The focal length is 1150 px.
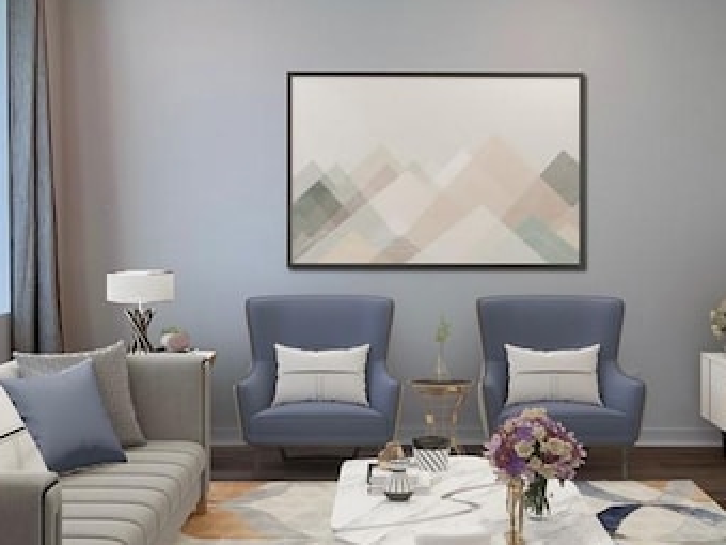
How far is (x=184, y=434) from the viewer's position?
492 centimetres

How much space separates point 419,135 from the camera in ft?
22.1

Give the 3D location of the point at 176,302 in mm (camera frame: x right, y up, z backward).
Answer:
(-1092, -176, -6760)

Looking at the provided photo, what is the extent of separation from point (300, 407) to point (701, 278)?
8.38 feet

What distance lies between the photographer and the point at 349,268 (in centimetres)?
675

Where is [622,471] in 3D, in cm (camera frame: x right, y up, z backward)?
(134, -102, -589)

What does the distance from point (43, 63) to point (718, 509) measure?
13.1ft

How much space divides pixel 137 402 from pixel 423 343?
226 centimetres

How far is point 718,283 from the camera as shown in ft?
22.1

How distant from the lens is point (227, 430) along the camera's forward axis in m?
6.78

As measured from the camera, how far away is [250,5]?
6.71 m

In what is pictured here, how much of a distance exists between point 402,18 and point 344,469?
10.2 ft

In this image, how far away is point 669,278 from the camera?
676 cm

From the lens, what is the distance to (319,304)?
20.9 feet

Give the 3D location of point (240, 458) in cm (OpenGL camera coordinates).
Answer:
(-68, -103, -637)

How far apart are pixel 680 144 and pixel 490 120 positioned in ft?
3.70

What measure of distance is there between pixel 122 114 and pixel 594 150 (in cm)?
276

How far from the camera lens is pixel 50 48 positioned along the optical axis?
652 cm
